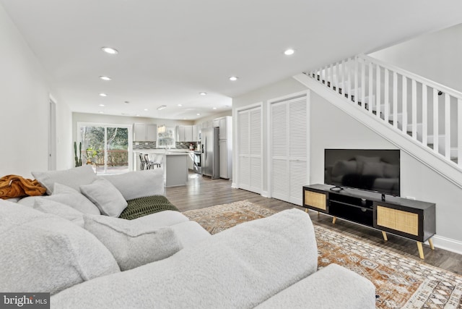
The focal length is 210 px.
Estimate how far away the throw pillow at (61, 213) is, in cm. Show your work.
Opposite edges: (34, 200), (83, 219)
True span ≈ 30.4 cm
Span in pixels = √((83 - 34)² + (219 - 200)²) = 53 px
Depth = focal length · true span / span in pixels = 210 · 30.4 / 53 = 120.5 cm
